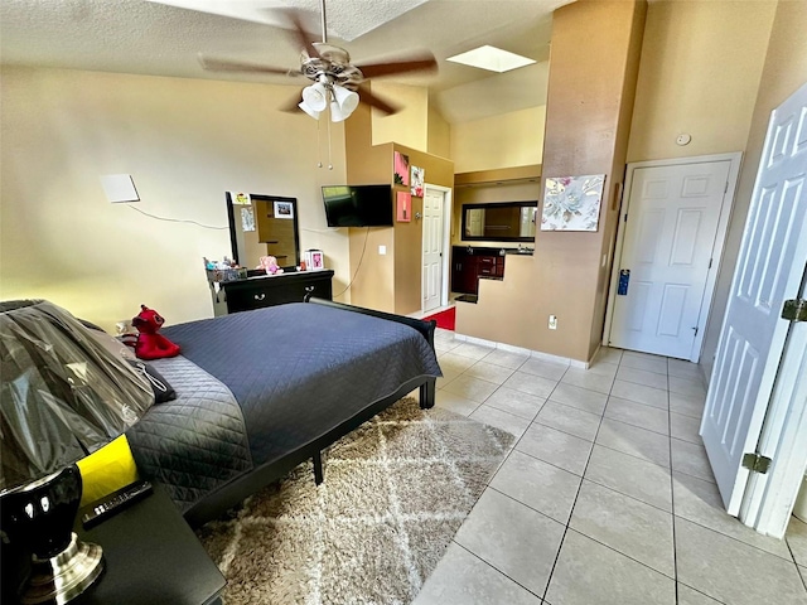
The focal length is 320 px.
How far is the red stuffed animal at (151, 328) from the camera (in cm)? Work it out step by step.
Edges: (145, 305), (145, 360)
Real span ≈ 29.9 cm
Span in the image = 360 − 305 = 55 px
Depth = focal length × real span / span in the image = 320 × 29.9 / 55 = 174.0 cm
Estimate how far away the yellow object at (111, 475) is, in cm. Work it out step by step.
Edges: (80, 500), (137, 471)
Real span ≈ 21.3 cm
Span in the image = √((137 − 80)² + (500 − 471)²) = 64 px
Depth = focal length × real span / span in the image = 320 × 21.3 / 64 = 106.5 cm
